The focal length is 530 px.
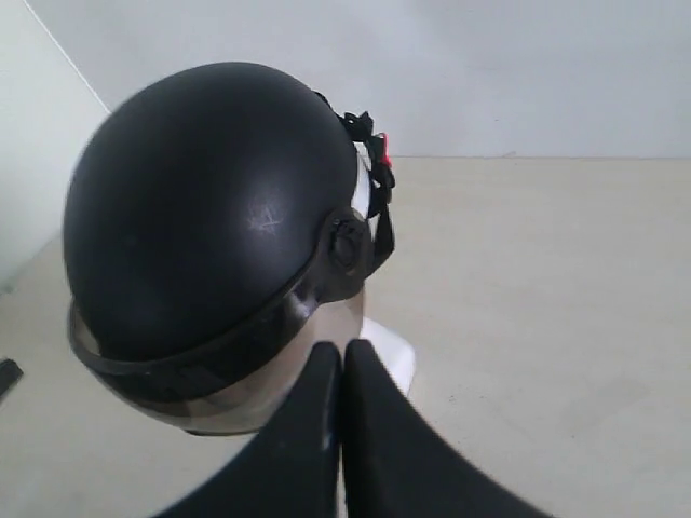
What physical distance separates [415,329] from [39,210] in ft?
2.33

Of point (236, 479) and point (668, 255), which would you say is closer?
point (236, 479)

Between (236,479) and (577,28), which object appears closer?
(236,479)

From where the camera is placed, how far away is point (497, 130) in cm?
77.7

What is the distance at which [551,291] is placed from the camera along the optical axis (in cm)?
62.3

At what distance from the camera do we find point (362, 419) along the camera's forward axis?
0.09 metres

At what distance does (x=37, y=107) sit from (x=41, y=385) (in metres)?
0.46

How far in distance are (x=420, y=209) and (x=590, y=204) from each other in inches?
8.93

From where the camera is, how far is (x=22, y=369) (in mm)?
794

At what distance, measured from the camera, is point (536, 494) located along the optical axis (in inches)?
18.94

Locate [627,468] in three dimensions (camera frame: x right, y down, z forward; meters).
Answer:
(0.250, 0.204, 0.474)

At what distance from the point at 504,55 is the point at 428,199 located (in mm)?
226

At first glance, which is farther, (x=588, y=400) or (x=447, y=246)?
(x=447, y=246)

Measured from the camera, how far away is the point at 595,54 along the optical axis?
631mm

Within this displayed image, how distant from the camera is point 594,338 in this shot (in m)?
0.57

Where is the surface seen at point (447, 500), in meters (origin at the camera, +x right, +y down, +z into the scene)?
(0.012, 0.031, 0.063)

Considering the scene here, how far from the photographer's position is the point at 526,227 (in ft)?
2.31
